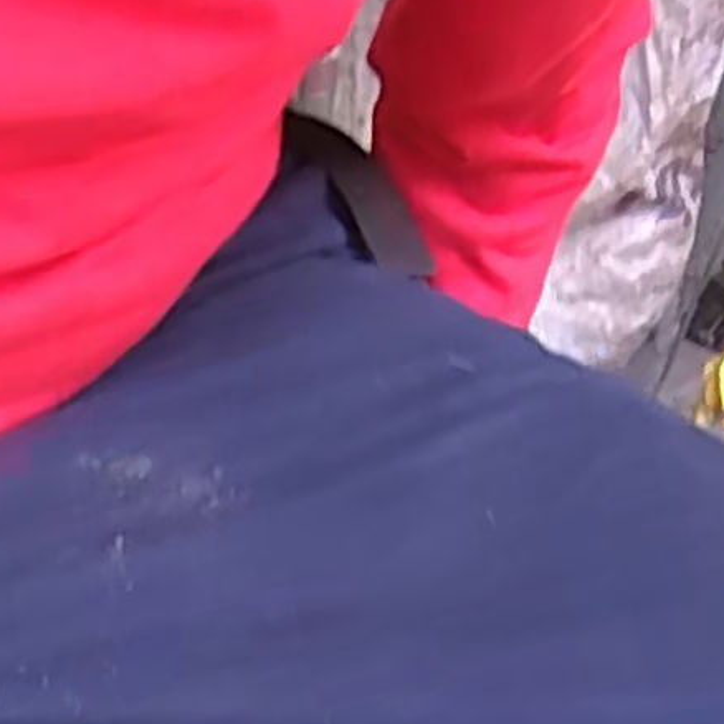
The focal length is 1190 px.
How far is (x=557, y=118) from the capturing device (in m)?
0.443

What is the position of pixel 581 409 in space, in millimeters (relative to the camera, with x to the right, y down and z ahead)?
(59, 13, 315)

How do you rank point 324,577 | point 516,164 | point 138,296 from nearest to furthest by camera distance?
1. point 324,577
2. point 138,296
3. point 516,164

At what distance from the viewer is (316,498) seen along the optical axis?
0.303 metres

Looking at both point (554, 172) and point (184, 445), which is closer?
point (184, 445)

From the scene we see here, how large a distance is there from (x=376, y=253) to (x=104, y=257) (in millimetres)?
135

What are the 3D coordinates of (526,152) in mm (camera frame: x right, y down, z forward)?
(64, -81, 456)

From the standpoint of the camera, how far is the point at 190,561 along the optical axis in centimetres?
29.6

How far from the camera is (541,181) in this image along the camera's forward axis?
46.4 centimetres

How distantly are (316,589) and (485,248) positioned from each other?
22.5cm

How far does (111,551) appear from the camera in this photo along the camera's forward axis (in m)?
0.298

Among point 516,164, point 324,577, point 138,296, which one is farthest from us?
point 516,164

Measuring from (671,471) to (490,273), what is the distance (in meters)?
0.205

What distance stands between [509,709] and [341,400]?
0.100 metres

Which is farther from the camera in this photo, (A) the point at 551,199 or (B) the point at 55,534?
(A) the point at 551,199

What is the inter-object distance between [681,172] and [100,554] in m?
1.012

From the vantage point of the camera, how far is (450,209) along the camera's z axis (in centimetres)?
46.8

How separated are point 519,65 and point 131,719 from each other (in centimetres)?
21.8

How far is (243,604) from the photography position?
0.287 m

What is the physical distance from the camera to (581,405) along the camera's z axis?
0.316m

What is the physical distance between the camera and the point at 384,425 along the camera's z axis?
1.029ft

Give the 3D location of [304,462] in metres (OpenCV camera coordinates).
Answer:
(-0.014, 0.026, 0.311)

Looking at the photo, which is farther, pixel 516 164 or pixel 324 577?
pixel 516 164
